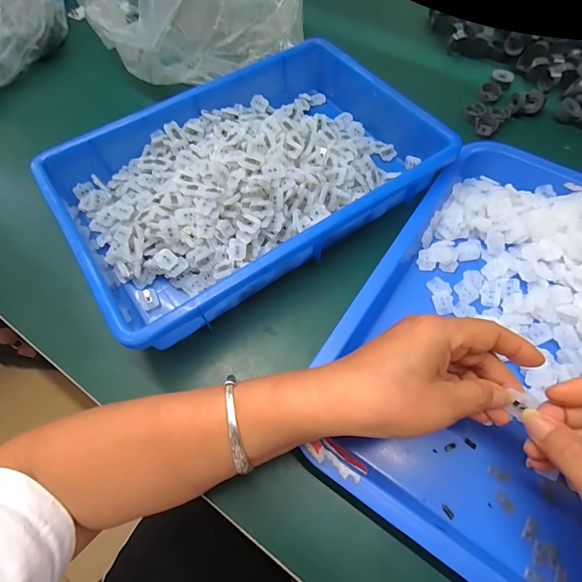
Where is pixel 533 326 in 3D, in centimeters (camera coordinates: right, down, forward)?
(21.3, 3.2, 31.2)

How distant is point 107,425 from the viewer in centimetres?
23.1

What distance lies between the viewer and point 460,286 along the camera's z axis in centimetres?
33.7

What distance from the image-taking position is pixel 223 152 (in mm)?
361

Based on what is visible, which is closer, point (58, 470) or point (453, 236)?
point (58, 470)

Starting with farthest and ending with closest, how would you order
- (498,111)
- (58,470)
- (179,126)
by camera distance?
(498,111), (179,126), (58,470)

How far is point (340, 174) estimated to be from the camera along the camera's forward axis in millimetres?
375

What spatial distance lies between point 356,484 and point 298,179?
26.7 cm

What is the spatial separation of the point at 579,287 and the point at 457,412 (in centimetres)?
20.6

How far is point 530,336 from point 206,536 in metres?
0.464

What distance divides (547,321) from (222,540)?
1.559 ft

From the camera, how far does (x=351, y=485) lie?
24.1 cm

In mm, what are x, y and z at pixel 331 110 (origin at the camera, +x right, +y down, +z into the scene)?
(56, -247, 483)

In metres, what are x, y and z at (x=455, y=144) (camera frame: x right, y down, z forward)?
(0.164, -0.146, 0.352)

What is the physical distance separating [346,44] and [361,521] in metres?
0.624

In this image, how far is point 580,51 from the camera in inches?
19.09

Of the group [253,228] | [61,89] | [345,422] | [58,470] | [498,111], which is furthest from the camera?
[61,89]

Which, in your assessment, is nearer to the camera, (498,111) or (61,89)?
(498,111)

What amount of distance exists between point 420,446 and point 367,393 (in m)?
0.118

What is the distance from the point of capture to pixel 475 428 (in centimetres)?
28.2

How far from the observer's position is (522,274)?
336mm

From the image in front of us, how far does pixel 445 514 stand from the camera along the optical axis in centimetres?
25.9

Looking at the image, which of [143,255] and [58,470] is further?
[143,255]
